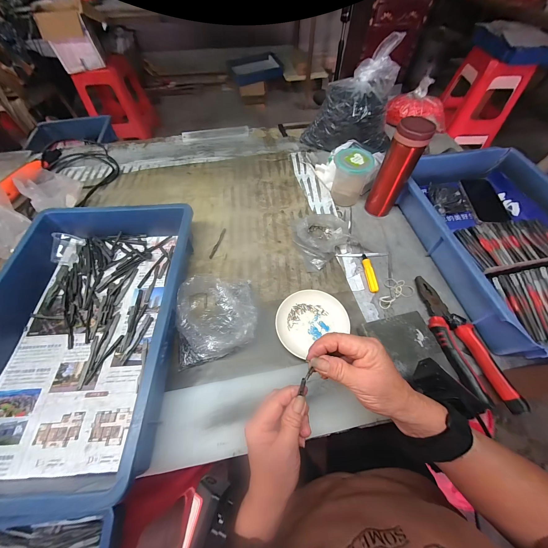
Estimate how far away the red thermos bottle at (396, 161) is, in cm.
47.8
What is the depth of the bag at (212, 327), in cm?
38.7
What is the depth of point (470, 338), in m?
0.364
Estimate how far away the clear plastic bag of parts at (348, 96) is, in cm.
59.2
